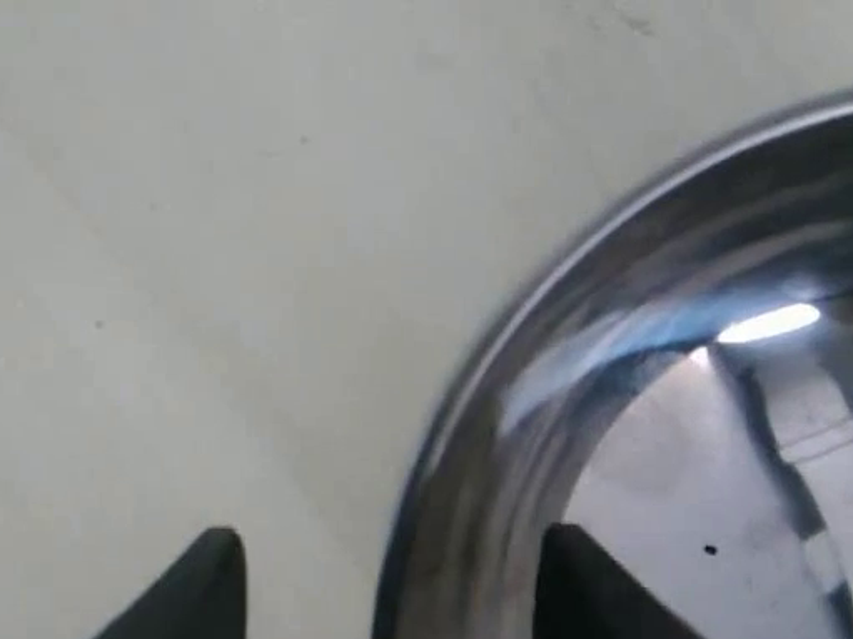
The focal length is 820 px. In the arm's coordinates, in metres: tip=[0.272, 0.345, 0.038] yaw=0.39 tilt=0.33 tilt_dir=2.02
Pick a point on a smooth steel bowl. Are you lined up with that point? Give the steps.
Smooth steel bowl: pixel (668, 501)
Where the gripper would land: (395, 530)
Error right in the picture ≈ 0.051 m
Error up in the picture ≈ 0.007 m
Picture right, in the arm's axes = (cos(yaw), sin(yaw)) = (cos(0.39), sin(0.39)) = (0.925, 0.380)
Picture up, in the arm's axes = (-sin(yaw), cos(yaw)) = (-0.380, 0.925)
Move = error right × picture right + error up × picture up = 0.051 × (0.925, 0.380) + 0.007 × (-0.380, 0.925) = (0.045, 0.026) m
Goal = tip + move = (0.272, 0.345) + (0.045, 0.026) = (0.317, 0.371) m
Distance to move = √(0.045² + 0.026²) = 0.052 m
Lined up (within 0.02 m)? 0.052 ≥ 0.02, so no
